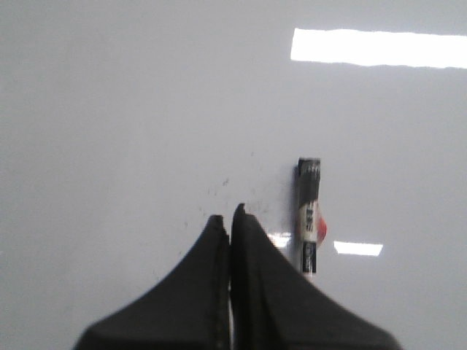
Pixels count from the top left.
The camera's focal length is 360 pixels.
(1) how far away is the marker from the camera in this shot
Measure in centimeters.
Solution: 36.0
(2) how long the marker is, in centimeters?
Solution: 11.2
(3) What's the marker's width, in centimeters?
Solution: 1.8
